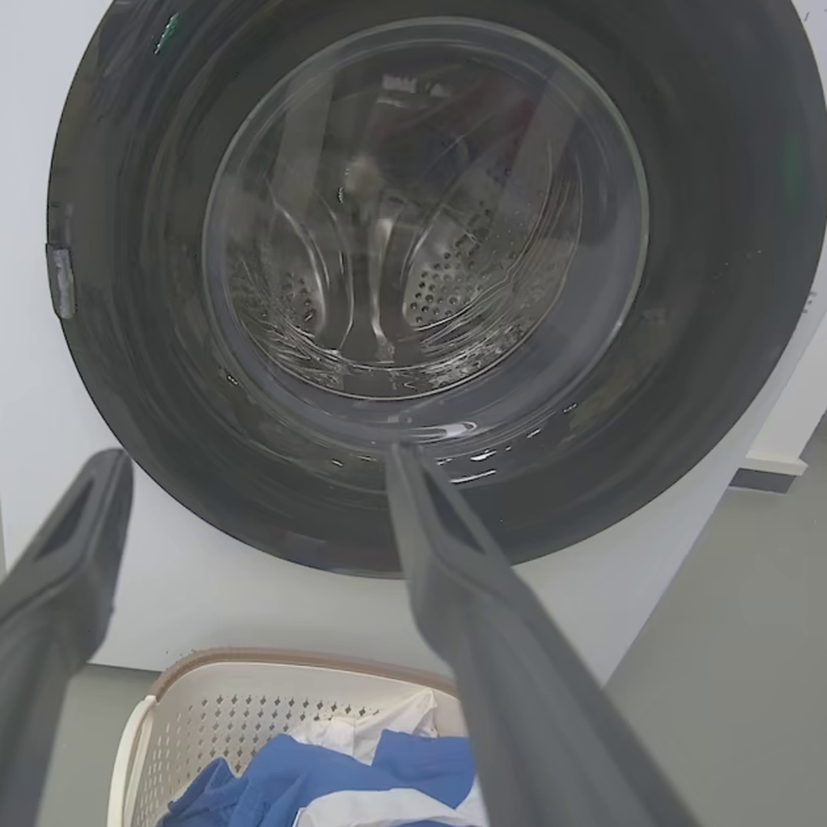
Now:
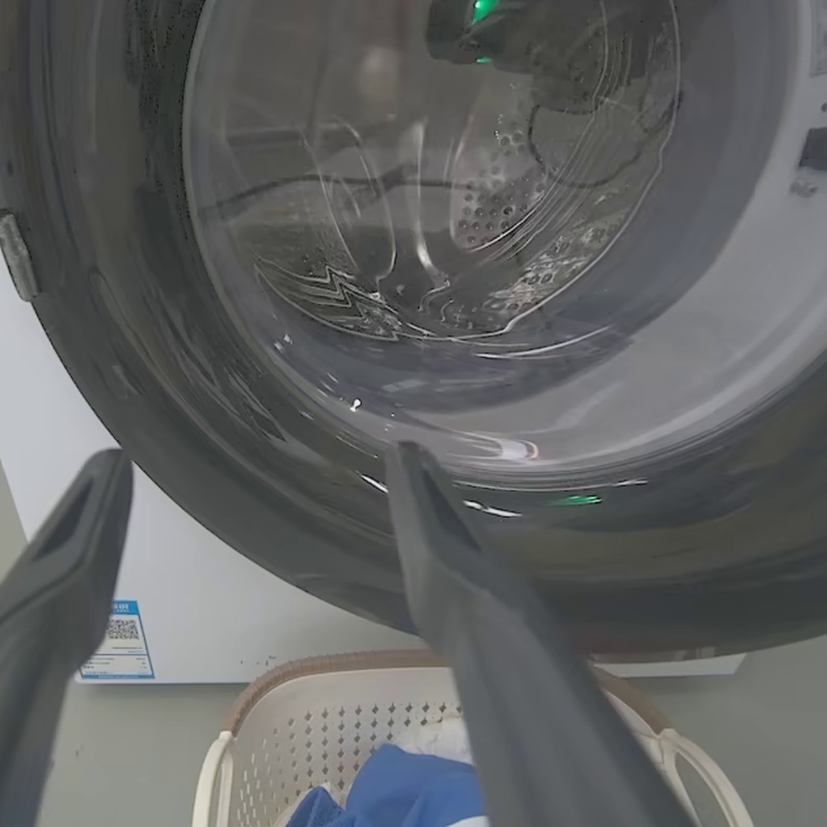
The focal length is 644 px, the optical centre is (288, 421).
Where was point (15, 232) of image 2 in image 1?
[67, 263]
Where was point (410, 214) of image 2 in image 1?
[370, 294]
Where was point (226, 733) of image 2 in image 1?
[151, 697]
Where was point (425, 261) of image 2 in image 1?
[377, 331]
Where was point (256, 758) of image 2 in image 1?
[170, 728]
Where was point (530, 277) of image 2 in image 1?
[461, 353]
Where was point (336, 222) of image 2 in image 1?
[307, 294]
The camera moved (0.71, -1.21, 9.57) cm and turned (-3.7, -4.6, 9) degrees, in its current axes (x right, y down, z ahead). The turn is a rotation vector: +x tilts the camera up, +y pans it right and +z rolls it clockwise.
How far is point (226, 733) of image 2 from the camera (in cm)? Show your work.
Match in image 1: (151, 697)
Lens distortion: small
Corrected for the turn = (151, 697) rotated by (3.7, 4.6, -9) degrees = (247, 660)
Disparity in y = 660 − 733 = -73 px
Pixels from centre = 660 − 421 = 239 px
Depth = (focal length × move down − pixels from centre × move ahead) / disparity = (644 × (-1.21) − 239 × 9.57) / (-73) = (-779.24 − 2287.23) / (-73) = -3066.47 / (-73) = 42.0 cm
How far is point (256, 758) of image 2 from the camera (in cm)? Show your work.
Match in image 1: (170, 728)
Lens distortion: small
Corrected for the turn = (170, 728) rotated by (3.7, 4.6, -9) degrees = (269, 686)
Disparity in y = 686 − 758 = -72 px
Pixels from centre = 686 − 421 = 265 px
Depth = (focal length × move down − pixels from centre × move ahead) / disparity = (644 × (-1.21) − 265 × 9.57) / (-72) = (-779.24 − 2536.05) / (-72) = -3315.29 / (-72) = 46.0 cm
